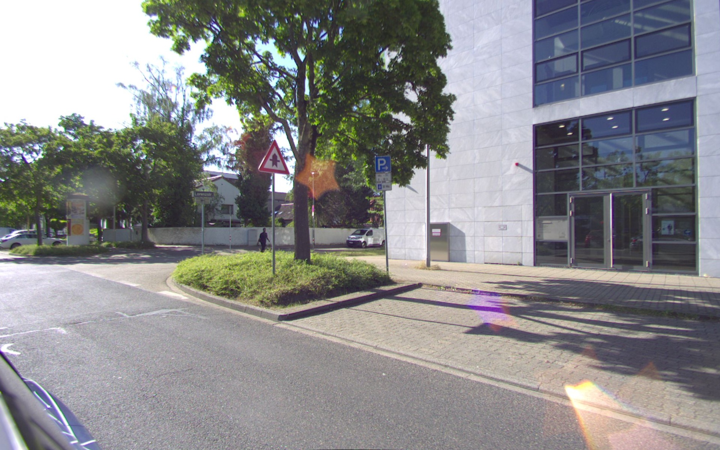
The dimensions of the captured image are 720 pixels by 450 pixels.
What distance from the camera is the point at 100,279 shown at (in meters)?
11.5

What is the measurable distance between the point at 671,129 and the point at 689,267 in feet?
17.4

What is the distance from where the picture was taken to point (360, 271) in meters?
9.09

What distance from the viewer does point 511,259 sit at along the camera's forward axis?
14.6 m

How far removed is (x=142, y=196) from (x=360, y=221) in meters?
26.4

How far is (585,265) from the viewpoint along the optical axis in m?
13.0

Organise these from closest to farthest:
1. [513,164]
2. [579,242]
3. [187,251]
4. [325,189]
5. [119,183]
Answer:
[579,242] < [513,164] < [119,183] < [187,251] < [325,189]

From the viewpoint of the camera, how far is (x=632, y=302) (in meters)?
6.97

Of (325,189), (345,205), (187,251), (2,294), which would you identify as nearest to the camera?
(2,294)

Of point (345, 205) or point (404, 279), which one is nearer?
point (404, 279)

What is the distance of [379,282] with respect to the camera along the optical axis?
368 inches

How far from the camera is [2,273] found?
1312 cm

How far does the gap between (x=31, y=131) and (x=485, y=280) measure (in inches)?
1222

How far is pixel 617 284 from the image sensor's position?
9.39 m

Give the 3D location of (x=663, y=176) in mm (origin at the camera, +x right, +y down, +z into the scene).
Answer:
(21799, -3271, 26373)

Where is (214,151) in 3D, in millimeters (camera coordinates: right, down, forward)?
(-16045, -8079, 42945)

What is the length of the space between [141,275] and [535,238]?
554 inches

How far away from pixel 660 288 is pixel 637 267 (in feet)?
13.1

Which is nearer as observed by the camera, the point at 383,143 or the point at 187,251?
the point at 383,143

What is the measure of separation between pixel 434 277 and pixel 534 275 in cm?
320

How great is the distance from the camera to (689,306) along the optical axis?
6545mm

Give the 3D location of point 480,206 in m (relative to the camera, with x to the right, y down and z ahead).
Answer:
(5.21, -0.68, 15.41)

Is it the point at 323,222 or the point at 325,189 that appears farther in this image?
the point at 323,222
